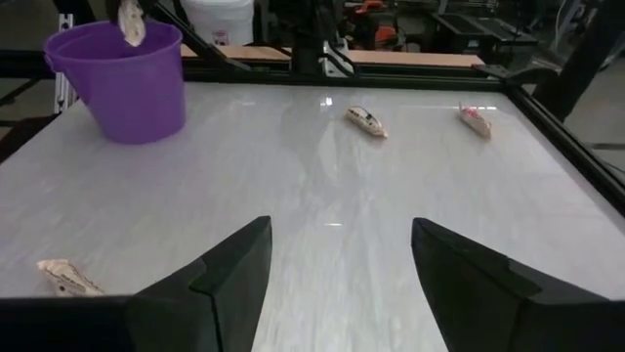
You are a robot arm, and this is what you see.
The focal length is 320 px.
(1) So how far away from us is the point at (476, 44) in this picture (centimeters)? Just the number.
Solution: 188.6
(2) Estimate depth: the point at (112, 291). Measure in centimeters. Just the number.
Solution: 26.2
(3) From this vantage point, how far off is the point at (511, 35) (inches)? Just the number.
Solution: 75.0
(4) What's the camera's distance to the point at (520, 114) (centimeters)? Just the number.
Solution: 51.5
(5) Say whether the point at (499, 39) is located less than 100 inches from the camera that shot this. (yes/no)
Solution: yes
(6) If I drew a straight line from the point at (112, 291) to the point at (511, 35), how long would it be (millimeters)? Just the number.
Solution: 2339
